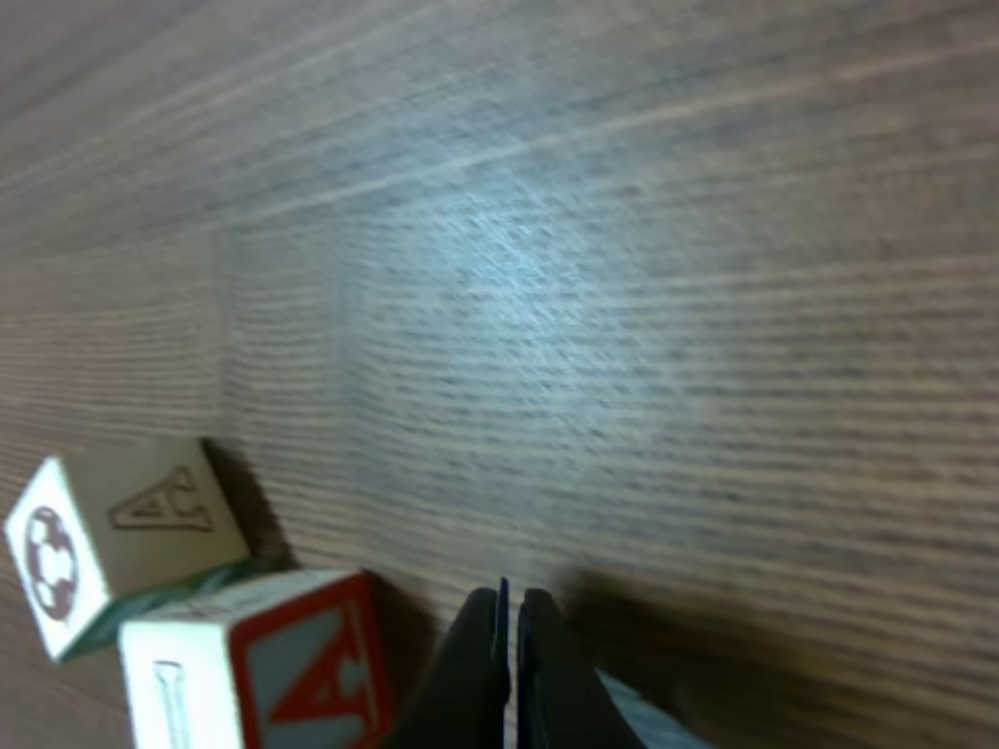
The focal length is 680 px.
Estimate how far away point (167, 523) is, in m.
0.129
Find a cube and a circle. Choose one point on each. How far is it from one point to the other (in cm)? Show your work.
Cube: pixel (123, 533), depth ~ 12.3 cm
Circle: pixel (48, 554), depth ~ 12.5 cm
Offset in the image plane ~ 1.6 cm
Depth offset = 12.5 - 12.3 = 0.2 cm
Distance = sqrt(offset in the image plane**2 + depth offset**2) = sqrt(1.6**2 + 0.2**2) = 1.6 cm
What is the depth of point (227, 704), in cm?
9.6
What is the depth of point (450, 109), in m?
0.109
